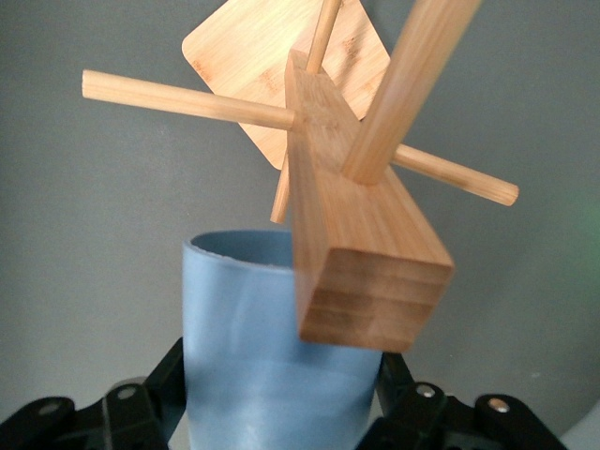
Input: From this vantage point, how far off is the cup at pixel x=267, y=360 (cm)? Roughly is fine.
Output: 10 centimeters
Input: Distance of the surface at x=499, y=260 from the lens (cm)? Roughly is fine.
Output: 50 centimeters
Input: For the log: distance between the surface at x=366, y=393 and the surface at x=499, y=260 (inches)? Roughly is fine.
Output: 18 inches
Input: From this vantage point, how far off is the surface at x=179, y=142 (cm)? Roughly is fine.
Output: 39 centimeters
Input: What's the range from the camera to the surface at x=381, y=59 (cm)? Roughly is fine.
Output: 36 centimeters
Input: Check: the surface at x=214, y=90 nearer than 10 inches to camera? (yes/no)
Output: No
